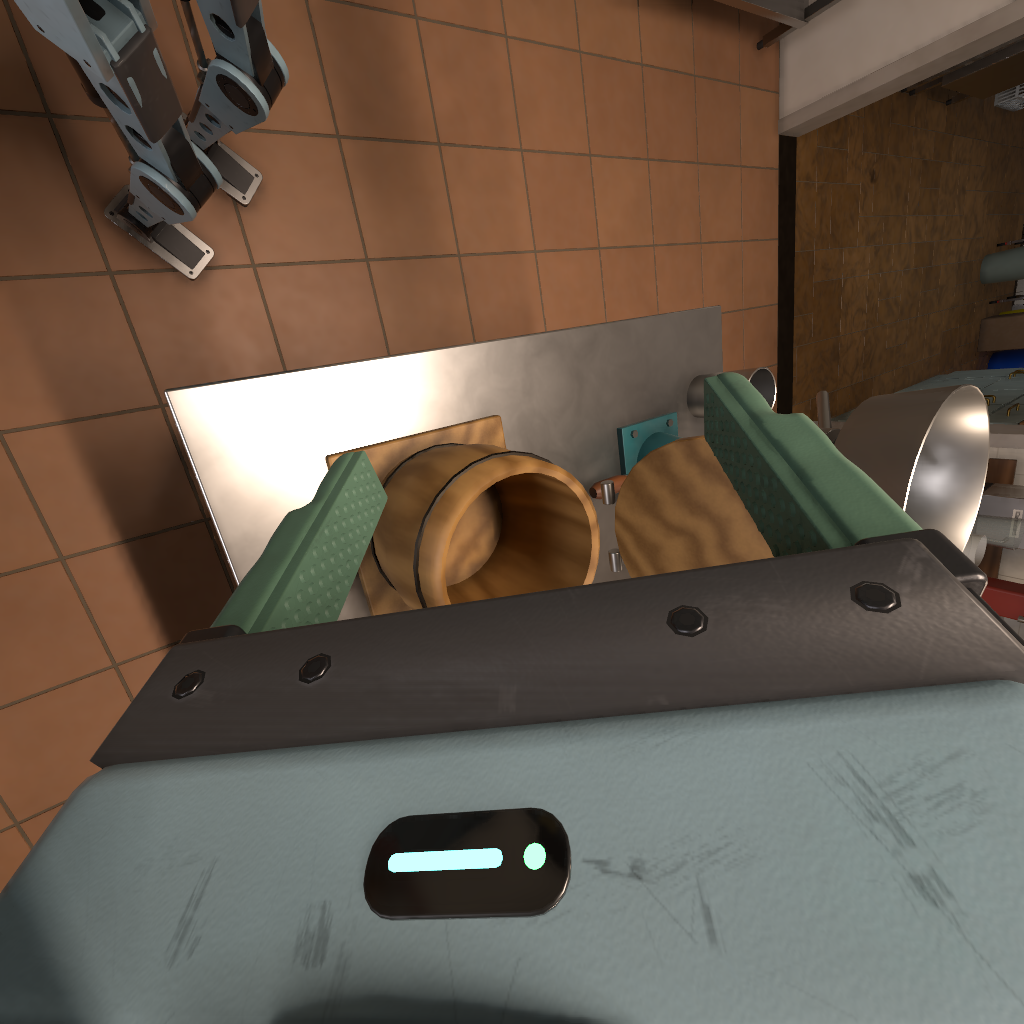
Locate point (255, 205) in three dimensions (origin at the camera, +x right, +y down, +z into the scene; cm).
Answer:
(-64.8, -77.4, 120.6)

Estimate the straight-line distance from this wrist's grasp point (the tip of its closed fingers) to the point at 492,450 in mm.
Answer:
355

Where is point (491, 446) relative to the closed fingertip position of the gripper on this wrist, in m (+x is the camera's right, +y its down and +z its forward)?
(-0.029, -0.051, 0.380)

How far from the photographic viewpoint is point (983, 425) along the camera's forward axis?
0.56 metres

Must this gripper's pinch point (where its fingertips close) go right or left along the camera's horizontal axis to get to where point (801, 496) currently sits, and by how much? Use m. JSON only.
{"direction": "right", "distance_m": 0.048}

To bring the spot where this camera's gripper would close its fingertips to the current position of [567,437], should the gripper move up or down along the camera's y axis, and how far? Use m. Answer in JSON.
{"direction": "up", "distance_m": 0.097}

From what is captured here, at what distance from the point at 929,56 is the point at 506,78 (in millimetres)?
1610

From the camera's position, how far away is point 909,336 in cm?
335.1

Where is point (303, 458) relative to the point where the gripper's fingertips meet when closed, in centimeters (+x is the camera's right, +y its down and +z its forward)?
(-24.8, -4.0, 40.4)

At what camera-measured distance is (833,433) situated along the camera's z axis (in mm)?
608

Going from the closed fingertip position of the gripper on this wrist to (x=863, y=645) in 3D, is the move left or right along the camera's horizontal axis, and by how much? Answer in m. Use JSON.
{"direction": "right", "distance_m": 0.031}

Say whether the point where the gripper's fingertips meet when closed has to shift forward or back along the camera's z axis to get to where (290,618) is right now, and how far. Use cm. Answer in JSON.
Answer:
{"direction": "back", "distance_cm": 4.6}

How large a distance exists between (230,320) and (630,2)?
5.884 ft

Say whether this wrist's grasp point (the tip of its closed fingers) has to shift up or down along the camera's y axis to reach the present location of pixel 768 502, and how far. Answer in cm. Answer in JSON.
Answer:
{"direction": "down", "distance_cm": 2.0}

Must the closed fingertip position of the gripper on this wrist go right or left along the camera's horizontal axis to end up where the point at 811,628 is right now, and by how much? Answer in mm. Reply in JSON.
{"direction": "right", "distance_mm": 28}

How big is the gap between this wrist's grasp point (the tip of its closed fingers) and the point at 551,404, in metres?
0.60

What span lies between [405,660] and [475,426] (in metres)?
0.60

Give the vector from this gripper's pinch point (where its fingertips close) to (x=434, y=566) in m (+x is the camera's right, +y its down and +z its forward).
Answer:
(-0.075, 0.070, 0.273)

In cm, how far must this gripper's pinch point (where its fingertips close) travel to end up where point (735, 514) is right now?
31.8

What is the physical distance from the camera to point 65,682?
117.1 cm
